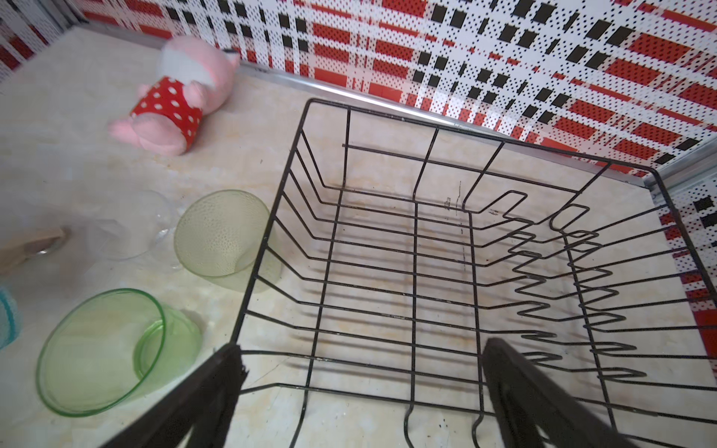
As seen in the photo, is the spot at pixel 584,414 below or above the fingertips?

below

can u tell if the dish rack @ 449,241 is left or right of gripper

right

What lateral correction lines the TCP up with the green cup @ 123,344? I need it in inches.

left by 10.1 in

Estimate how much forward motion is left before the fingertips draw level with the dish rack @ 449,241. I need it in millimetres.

249 mm

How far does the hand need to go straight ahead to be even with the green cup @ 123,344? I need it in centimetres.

12.5 cm

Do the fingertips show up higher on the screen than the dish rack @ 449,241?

no

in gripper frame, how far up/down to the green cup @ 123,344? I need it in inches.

down by 5.8 in

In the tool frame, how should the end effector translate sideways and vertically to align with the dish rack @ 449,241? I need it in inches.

right by 5.1 in / down by 4.1 in

